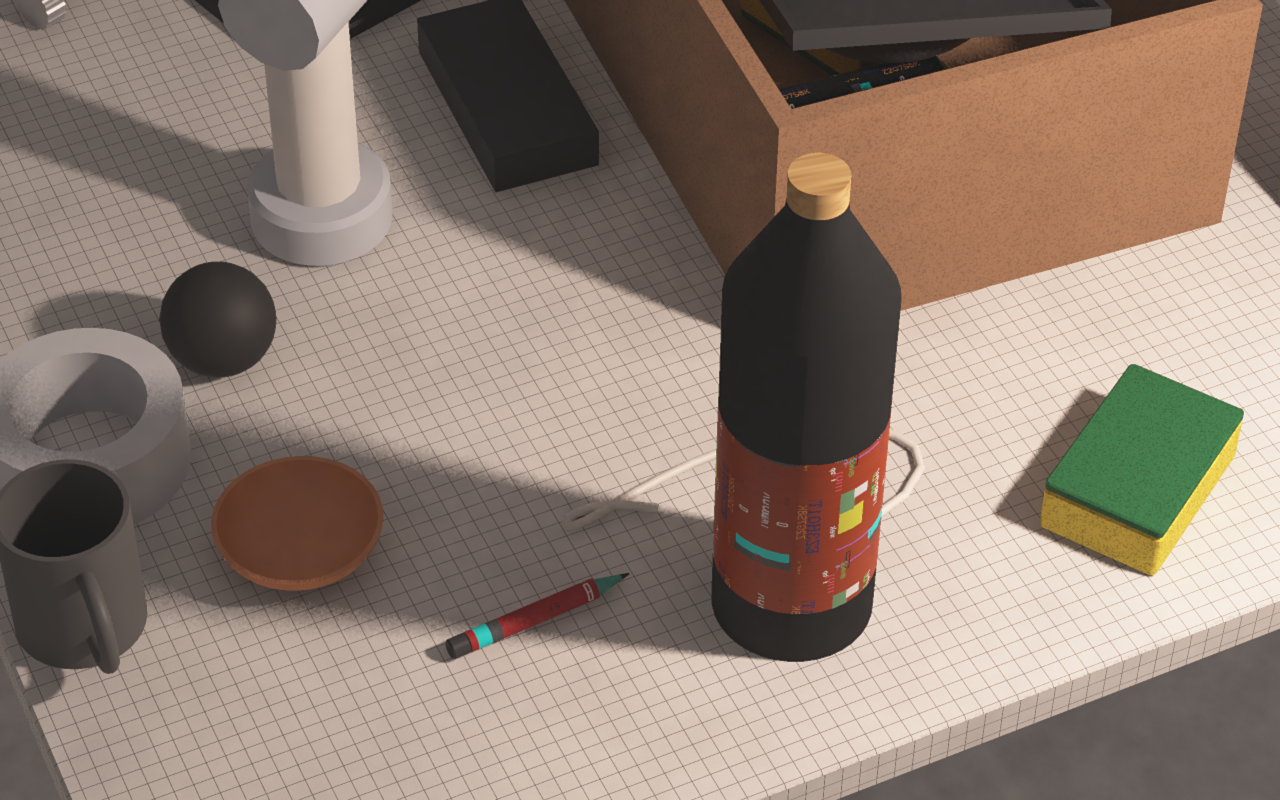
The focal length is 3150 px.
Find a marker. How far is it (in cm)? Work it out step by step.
Pixel: (529, 615)
Edges: (447, 651), (628, 573)
Size in pixels = sqrt((628 - 447)^2 + (651 - 573)^2) = 197 px
Real size ≈ 11.1 cm
Depth = focal length * real size / size in pixels = 3150 * 11.1 / 197 = 177.5 cm
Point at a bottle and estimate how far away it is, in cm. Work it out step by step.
Pixel: (803, 423)
Edges: (718, 403), (890, 411)
Size in pixels = sqrt((890 - 718)^2 + (411 - 403)^2) = 172 px
Real size ≈ 8.6 cm
Depth = focal length * real size / size in pixels = 3150 * 8.6 / 172 = 157.5 cm
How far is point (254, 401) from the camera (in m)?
1.81
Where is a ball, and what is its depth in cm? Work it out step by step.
Pixel: (218, 319)
Edges: (192, 267), (243, 371)
Size in pixels = sqrt((243 - 192)^2 + (371 - 267)^2) = 116 px
Real size ≈ 6.6 cm
Depth = focal length * real size / size in pixels = 3150 * 6.6 / 116 = 179.2 cm
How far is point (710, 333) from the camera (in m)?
1.85
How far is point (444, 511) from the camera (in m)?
1.75
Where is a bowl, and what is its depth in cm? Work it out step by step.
Pixel: (297, 522)
Edges: (211, 523), (382, 523)
Size in pixels = 382 - 211 = 171 px
Real size ≈ 9.3 cm
Depth = focal length * real size / size in pixels = 3150 * 9.3 / 171 = 171.3 cm
